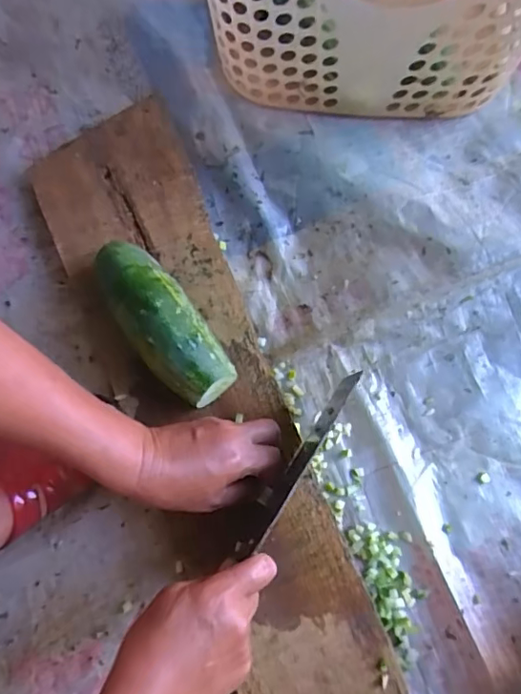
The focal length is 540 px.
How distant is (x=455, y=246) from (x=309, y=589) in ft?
1.16

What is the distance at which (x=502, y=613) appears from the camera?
0.49 m

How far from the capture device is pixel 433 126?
619 mm

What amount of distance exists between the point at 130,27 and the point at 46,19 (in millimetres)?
96

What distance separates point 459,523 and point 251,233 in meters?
0.36

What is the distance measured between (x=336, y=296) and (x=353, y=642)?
1.043 feet

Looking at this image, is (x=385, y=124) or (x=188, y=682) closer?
(x=188, y=682)

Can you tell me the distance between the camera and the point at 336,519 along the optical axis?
19.71 inches

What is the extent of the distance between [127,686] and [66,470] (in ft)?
0.67

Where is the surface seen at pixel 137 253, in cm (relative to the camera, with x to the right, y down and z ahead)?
(-11.3, -8.7, 49.7)

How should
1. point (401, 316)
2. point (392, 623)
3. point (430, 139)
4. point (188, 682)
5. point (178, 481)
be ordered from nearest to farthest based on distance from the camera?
1. point (188, 682)
2. point (178, 481)
3. point (392, 623)
4. point (401, 316)
5. point (430, 139)

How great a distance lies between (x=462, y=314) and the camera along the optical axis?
54.6cm

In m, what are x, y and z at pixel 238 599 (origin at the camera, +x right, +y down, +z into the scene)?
(-0.016, 0.175, 0.373)

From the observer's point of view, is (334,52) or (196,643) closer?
(196,643)

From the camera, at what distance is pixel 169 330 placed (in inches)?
18.09

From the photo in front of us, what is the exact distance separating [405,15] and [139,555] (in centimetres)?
53.6

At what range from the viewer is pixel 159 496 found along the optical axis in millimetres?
410

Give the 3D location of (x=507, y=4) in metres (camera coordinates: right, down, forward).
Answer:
(0.209, -0.291, 0.457)

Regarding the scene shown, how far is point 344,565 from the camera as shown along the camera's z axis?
48.1 cm

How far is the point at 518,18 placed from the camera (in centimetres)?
47.6

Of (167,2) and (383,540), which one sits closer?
(383,540)

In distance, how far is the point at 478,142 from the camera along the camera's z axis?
0.61m

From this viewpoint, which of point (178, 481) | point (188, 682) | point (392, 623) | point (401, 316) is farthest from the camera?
point (401, 316)
